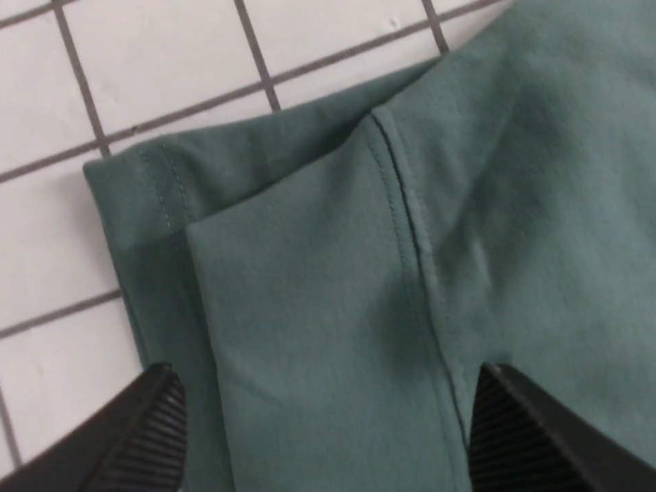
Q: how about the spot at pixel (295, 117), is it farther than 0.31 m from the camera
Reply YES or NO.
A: NO
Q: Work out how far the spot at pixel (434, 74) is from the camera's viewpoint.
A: 0.157 m
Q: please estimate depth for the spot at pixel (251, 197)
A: 0.160 m
